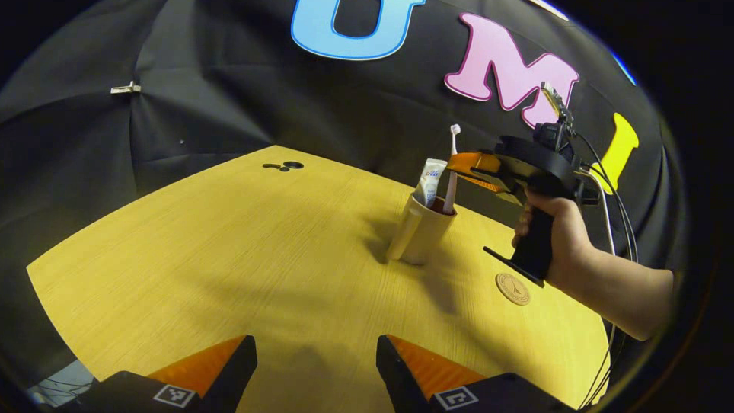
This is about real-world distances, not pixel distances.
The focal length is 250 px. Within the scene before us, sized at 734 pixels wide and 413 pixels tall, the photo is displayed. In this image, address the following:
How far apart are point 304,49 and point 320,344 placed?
689 mm

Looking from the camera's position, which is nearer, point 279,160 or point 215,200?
point 215,200

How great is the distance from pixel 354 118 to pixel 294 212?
355mm

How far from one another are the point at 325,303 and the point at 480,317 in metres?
0.231

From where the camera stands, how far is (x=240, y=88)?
0.557 m

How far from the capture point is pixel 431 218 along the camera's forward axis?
0.326 m

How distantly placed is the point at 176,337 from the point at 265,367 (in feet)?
0.293

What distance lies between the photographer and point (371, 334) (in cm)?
22.3

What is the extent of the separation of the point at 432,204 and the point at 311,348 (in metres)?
0.276

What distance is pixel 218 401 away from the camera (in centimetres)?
5.4

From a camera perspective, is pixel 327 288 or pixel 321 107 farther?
pixel 321 107

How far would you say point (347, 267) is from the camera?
1.012 ft

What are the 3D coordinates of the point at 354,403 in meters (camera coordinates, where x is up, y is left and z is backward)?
(-0.188, 0.000, -0.144)

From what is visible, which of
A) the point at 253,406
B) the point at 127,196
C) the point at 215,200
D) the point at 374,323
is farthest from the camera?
the point at 127,196

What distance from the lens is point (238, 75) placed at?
0.535m

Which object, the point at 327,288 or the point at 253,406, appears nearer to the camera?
the point at 253,406

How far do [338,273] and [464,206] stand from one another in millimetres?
505

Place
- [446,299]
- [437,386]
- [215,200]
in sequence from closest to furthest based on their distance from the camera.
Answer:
[437,386]
[446,299]
[215,200]

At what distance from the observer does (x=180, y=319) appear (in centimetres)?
15.4

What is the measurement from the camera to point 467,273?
15.34 inches

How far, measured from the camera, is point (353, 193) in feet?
1.719

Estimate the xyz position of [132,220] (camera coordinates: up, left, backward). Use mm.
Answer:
(-10, 340, -234)

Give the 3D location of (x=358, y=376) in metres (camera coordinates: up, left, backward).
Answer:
(-0.173, -0.001, -0.171)
